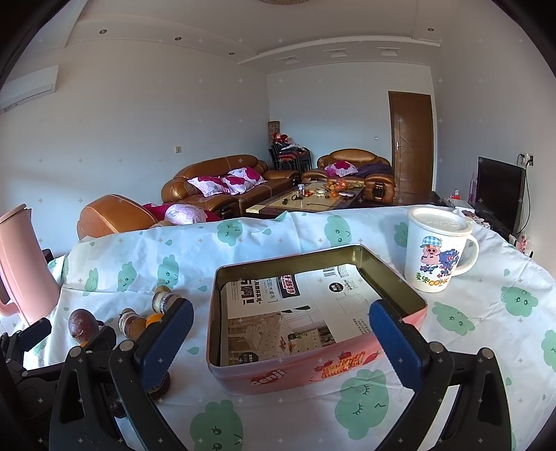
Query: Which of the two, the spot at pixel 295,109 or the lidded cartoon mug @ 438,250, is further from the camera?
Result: The spot at pixel 295,109
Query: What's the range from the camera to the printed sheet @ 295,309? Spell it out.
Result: Twenty-four centimetres
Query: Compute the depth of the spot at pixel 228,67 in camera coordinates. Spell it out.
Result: Two hundred eighty-six centimetres
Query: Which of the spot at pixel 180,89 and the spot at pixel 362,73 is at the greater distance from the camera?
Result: The spot at pixel 362,73
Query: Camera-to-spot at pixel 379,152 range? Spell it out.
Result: Three hundred sixty-three centimetres
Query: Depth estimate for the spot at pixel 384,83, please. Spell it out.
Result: Two hundred ninety-eight centimetres
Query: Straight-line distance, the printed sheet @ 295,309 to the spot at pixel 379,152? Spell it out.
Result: Four hundred twenty-nine centimetres
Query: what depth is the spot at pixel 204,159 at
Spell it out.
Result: Two hundred ninety-four centimetres
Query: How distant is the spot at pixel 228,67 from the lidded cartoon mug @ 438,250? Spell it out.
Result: Four hundred twenty-five centimetres
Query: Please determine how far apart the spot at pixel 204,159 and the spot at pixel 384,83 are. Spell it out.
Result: Three hundred sixty-eight centimetres
